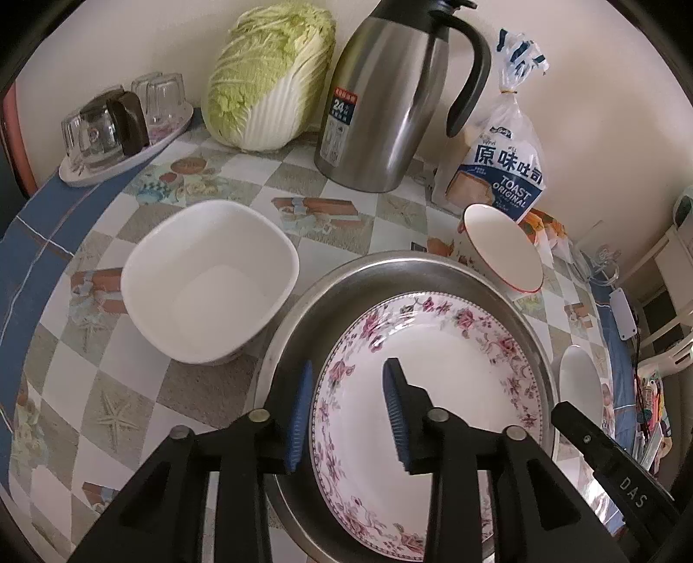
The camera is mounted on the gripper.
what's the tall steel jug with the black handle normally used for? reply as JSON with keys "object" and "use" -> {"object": "steel jug with black handle", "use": "keeping drinks hot or cold and pouring them"}
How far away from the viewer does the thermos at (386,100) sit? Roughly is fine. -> 217 mm
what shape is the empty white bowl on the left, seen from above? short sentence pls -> It's roughly square with rounded corners.
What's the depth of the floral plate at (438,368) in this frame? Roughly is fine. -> 181 mm
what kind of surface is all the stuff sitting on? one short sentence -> It's a table covered with a checkered cloth that has starfish pictures on it.
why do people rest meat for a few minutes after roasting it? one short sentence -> Resting helps the meat hold on to its juices when it's cut.
